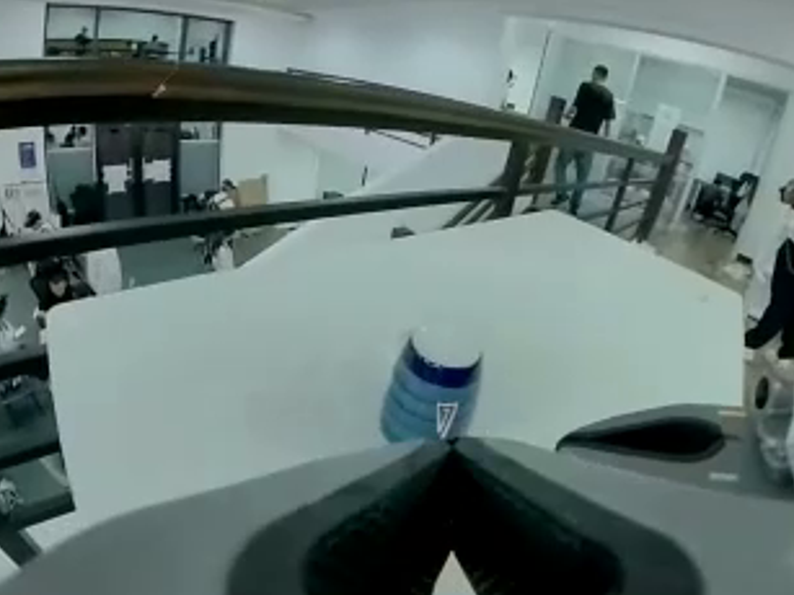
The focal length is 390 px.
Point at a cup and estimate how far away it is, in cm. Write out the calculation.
Position in the image: (433, 386)
Edges: (392, 379), (476, 396)
Size in pixels = sqrt((476 - 392)^2 + (396 - 379)^2) = 86 px
Physical size ≈ 6.5 cm
Depth = focal length * physical size / size in pixels = 390 * 6.5 / 86 = 29.5 cm
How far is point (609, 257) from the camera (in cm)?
93.7
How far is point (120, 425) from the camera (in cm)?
23.9
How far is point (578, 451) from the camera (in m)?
0.20
